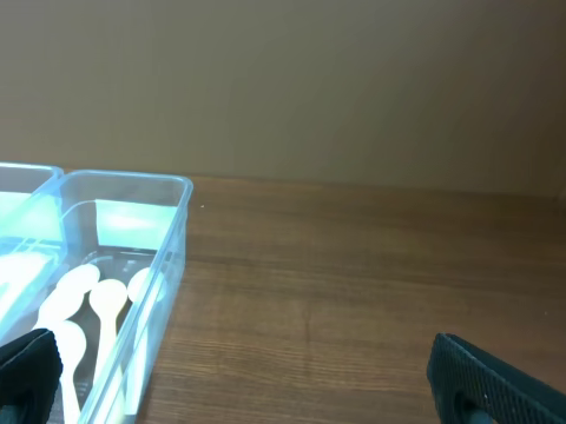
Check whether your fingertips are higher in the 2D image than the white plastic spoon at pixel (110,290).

no

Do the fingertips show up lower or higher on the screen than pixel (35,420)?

higher

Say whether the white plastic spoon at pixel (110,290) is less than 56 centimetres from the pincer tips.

yes

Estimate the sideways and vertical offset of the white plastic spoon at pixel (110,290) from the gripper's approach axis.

left by 13.0 centimetres; down by 15.1 centimetres

